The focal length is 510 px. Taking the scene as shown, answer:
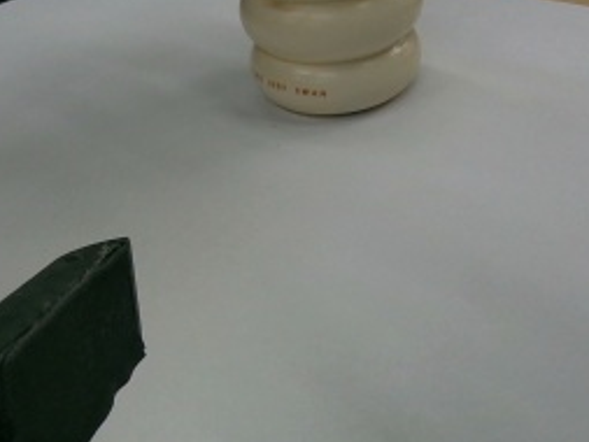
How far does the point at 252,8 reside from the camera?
0.267 meters

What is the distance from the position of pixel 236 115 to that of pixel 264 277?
5.30 inches

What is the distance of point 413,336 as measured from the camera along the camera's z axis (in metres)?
0.180

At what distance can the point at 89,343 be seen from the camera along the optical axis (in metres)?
0.075

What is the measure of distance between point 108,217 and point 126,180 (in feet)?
0.095

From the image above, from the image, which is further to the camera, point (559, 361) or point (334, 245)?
point (334, 245)

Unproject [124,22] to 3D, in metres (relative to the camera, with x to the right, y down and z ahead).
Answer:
(-0.148, -0.174, 0.451)

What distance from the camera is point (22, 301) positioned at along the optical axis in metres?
0.070

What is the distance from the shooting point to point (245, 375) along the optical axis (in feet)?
0.584

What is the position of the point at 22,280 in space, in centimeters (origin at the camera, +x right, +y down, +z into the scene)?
(-11.9, 2.6, 22.7)

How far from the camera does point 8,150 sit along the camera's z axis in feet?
1.023

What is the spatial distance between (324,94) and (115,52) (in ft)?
0.685

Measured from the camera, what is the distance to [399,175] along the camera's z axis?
0.247 metres

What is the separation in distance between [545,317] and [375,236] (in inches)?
2.94

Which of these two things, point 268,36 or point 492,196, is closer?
point 492,196

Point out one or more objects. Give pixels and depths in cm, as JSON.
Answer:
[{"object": "cream ringed holder", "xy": [336, 26], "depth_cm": 25.3}]

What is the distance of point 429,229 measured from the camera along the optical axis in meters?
0.218

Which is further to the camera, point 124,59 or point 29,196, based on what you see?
point 124,59
